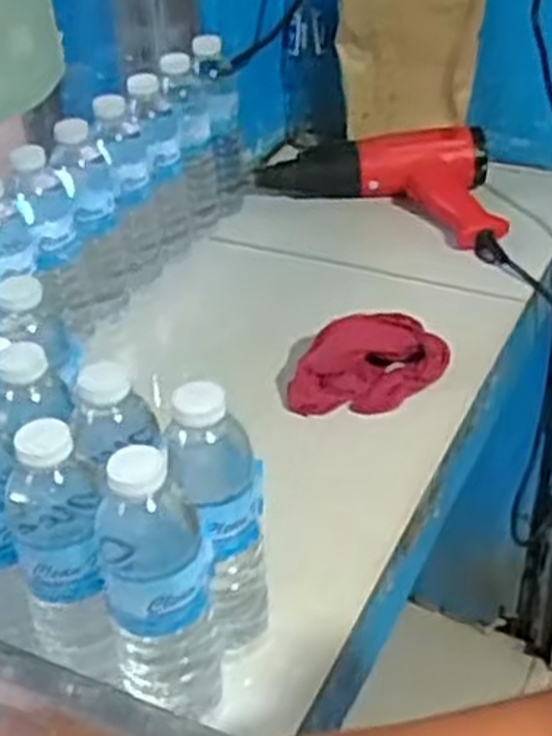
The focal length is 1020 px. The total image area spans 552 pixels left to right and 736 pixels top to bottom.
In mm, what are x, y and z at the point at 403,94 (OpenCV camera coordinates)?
(153, -328, 1219)

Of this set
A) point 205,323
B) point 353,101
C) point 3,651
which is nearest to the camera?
point 3,651

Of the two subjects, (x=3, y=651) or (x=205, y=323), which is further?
(x=205, y=323)

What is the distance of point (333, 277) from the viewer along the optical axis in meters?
1.09

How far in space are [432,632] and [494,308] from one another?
803 millimetres

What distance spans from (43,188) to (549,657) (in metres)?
1.19

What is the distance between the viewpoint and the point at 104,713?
61.3cm

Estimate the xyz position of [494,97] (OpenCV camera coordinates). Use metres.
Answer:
(0.257, -0.319, 1.198)

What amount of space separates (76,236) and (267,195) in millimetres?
349

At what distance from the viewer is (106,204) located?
965mm

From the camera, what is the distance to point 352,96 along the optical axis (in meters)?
1.25

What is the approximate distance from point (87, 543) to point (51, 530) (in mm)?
23

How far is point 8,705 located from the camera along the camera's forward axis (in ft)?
2.06

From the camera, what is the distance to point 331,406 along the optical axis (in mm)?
894

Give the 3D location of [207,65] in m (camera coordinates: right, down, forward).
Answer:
(-0.075, -0.328, 1.094)

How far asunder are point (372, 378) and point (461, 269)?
0.22m

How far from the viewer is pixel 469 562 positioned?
5.262 feet

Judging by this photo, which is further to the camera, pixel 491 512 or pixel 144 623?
pixel 491 512

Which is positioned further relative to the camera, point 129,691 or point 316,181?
point 316,181

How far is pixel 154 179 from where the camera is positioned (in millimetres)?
1032

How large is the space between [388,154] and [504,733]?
0.88 m

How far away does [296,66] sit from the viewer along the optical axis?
1.29m

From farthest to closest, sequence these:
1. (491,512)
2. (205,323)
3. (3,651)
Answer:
(491,512)
(205,323)
(3,651)
